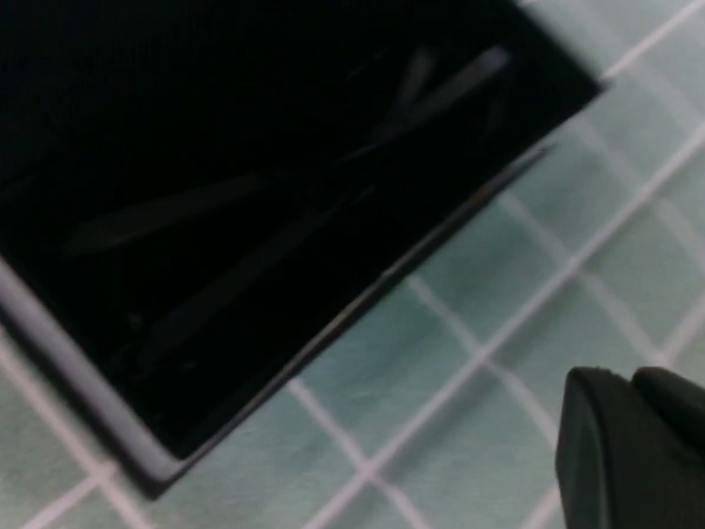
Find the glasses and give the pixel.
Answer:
(276, 218)

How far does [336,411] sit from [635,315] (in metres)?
0.10

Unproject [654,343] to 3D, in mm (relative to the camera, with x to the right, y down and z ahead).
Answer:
(85, 22, 200)

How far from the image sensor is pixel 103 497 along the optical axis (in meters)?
0.14

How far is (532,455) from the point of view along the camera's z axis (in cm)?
17.2

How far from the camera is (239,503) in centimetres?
14.6

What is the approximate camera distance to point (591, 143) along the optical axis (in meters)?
0.23

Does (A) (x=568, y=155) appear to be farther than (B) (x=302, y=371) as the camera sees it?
Yes

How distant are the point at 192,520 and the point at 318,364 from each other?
0.142ft

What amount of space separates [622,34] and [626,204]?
2.78 inches

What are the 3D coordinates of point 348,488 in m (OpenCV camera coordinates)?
(-0.001, 0.050, 0.156)

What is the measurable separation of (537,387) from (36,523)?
118 millimetres

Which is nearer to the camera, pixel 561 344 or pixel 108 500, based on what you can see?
pixel 108 500

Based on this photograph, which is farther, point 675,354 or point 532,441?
point 675,354

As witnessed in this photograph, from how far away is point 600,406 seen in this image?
0.312 feet

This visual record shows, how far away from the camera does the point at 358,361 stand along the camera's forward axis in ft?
0.55

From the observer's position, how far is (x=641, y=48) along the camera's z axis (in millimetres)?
251

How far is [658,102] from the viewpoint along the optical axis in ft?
0.80
